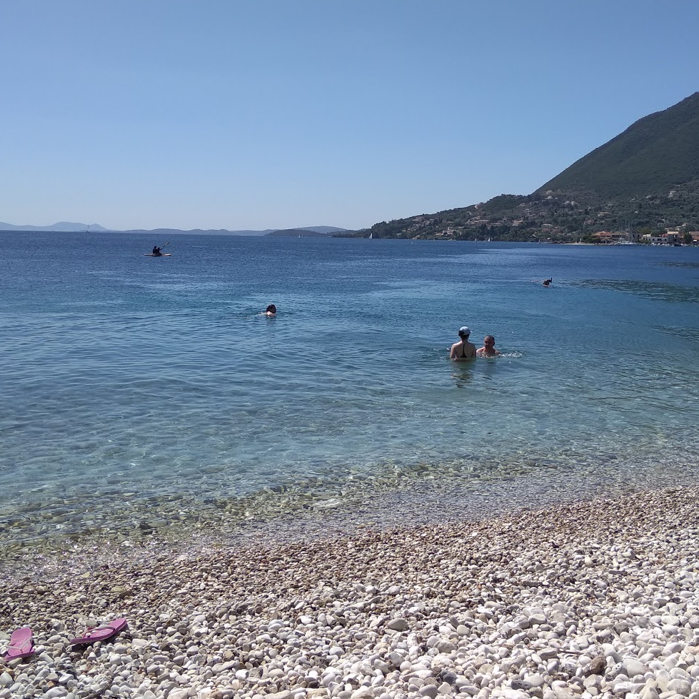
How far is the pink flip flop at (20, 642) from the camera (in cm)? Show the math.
Opposite edges: (19, 628), (19, 658)
True span ≈ 24.0 cm
Apparent span = 658 − 628 = 30 px
Focal length ≈ 640 px
Depth = focal length × true span / apparent span = 640 × 24.0 / 30 = 512.0 cm
